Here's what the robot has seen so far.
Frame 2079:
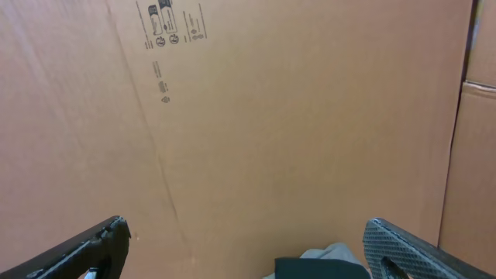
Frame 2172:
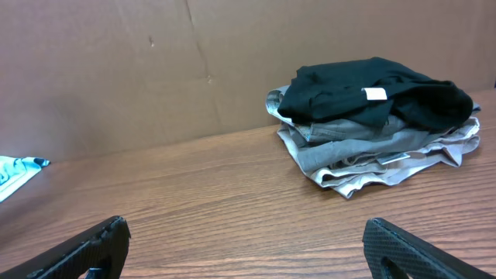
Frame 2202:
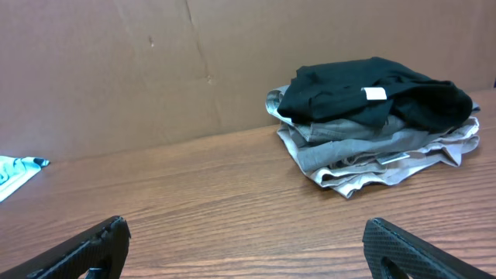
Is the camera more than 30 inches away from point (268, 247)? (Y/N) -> N
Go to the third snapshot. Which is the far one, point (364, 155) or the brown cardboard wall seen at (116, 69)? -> the brown cardboard wall seen at (116, 69)
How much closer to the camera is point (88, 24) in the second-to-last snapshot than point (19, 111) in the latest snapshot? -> 3.7 inches
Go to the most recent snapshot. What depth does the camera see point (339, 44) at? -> 21.7 inches
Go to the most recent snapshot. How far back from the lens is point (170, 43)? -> 21.9 inches
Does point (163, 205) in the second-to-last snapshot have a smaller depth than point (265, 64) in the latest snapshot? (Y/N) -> Y
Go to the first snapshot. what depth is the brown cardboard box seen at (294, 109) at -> 20.1 inches
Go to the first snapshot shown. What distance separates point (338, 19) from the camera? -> 18.1 inches
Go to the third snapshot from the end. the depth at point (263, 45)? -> 18.2 inches
